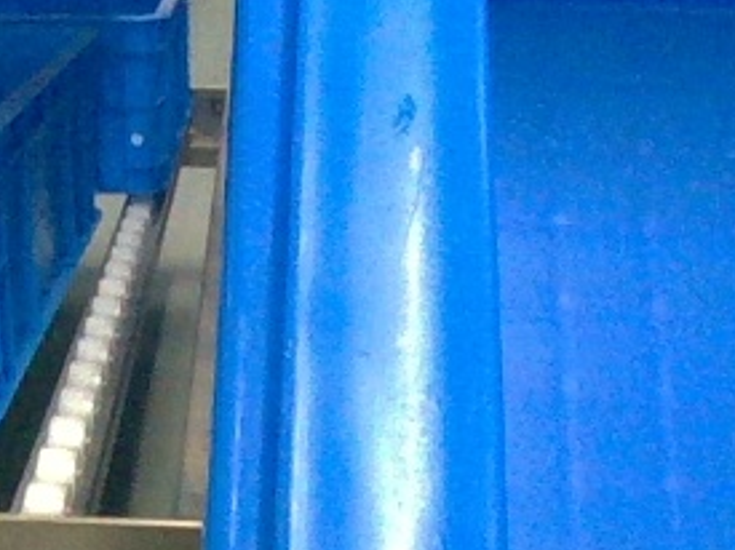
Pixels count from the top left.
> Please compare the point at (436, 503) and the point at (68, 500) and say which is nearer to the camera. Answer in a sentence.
Of the point at (436, 503) and the point at (68, 500), the shallower in depth is the point at (436, 503).
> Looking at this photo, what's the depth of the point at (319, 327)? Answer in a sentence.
Looking through the camera, the point at (319, 327) is about 81 mm away.
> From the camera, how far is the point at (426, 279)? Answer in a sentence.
The range from the camera to the point at (426, 279) is 83 mm.
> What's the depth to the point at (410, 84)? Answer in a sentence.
The point at (410, 84) lies at roughly 90 mm from the camera.
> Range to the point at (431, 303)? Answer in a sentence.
Along the camera's viewing axis, the point at (431, 303) is 82 mm out.
